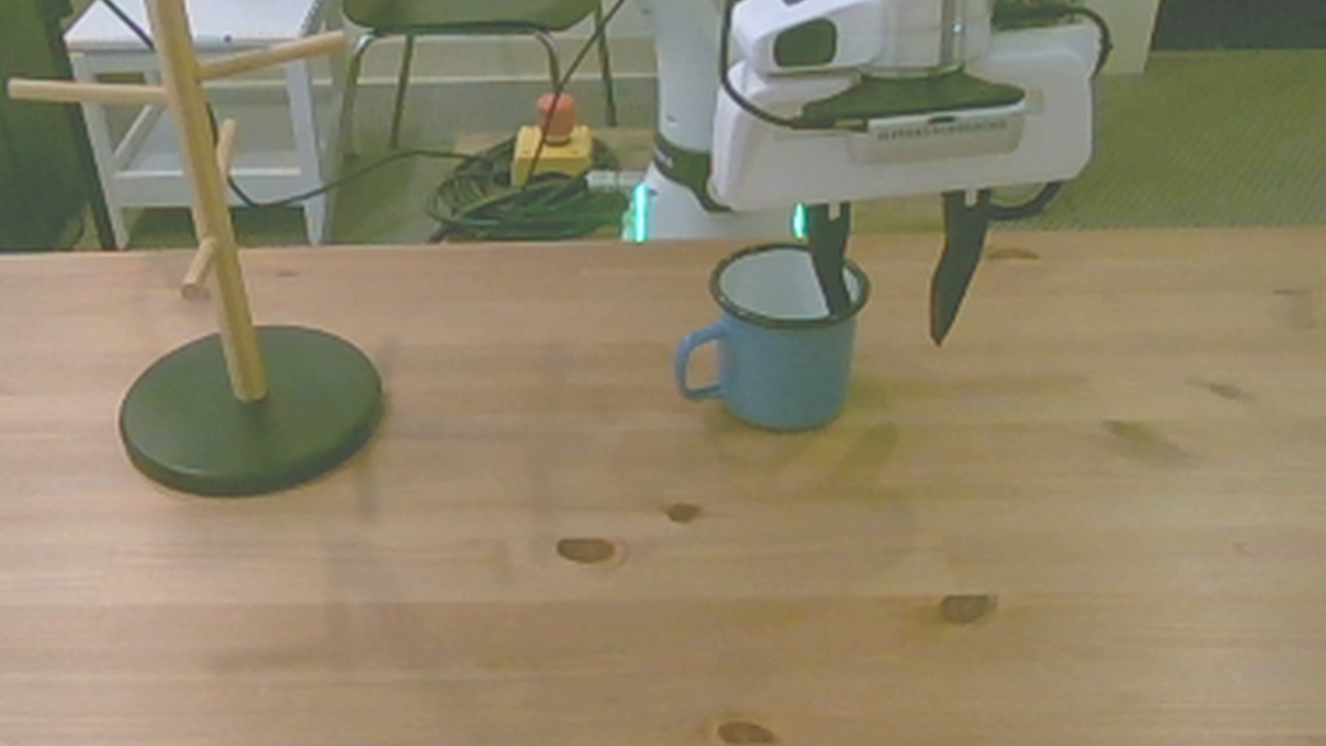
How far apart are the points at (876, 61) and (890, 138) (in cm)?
5.6
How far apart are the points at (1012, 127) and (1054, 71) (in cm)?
3.4
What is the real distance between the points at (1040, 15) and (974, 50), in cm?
5.3
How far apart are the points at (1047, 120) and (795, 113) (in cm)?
13.2
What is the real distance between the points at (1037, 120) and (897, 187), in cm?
7.8
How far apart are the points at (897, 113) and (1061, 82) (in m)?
0.084
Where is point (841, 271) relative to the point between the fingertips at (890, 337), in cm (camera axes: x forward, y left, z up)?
-3.4, 3.7, 3.7
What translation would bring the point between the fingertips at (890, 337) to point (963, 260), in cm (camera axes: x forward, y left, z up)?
-3.5, -3.1, 4.3
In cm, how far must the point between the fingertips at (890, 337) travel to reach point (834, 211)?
9.7
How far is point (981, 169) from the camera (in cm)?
71.6
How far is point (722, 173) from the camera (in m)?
0.713
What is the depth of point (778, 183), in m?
0.717
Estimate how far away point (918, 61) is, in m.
0.660
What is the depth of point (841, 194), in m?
0.722
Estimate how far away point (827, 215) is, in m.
0.735
